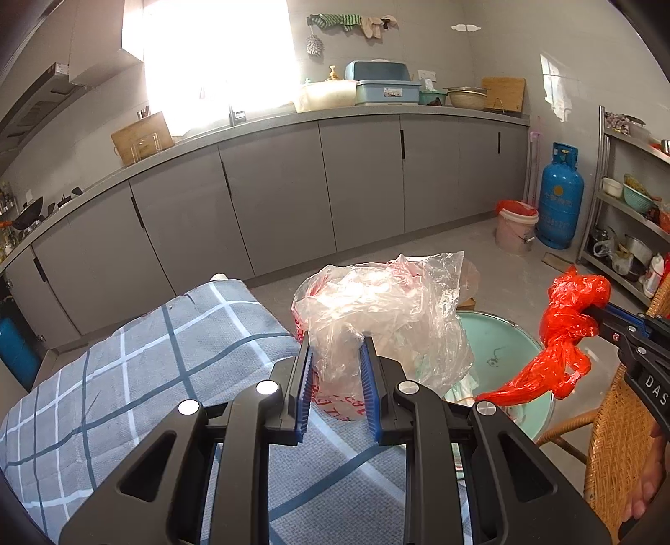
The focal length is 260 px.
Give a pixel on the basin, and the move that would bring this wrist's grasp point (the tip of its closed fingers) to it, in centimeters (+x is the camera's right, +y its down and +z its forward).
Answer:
(503,348), offset (23.6, 6.8, 16.7)

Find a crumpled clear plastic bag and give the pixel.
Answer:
[385, 310]

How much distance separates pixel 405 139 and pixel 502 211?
25.23 inches

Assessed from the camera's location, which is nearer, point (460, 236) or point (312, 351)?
point (312, 351)

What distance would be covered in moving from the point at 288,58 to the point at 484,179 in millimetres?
1448

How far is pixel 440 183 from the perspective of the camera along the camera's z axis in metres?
1.30

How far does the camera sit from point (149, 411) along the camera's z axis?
22.9cm

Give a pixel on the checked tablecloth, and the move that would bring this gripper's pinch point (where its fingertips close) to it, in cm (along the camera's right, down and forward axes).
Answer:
(147, 365), offset (-27.9, 9.9, 16.2)

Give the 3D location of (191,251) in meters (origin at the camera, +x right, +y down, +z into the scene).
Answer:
(-0.646, -0.106, 1.028)

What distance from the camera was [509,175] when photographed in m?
1.45

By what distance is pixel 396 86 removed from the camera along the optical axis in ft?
3.71

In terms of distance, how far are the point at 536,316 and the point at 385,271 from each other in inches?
43.66

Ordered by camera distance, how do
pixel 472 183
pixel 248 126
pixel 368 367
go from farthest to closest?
pixel 472 183 > pixel 248 126 > pixel 368 367

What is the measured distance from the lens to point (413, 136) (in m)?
1.10

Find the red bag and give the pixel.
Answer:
[565,327]

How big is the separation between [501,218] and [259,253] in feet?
4.21

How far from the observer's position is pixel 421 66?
4.480ft

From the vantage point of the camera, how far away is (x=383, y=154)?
110.8 centimetres

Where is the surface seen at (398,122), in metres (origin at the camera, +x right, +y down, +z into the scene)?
(0.295, -0.720, 1.039)

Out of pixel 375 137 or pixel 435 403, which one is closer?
pixel 435 403

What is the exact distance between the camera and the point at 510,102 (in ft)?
4.12

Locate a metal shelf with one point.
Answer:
(630, 211)
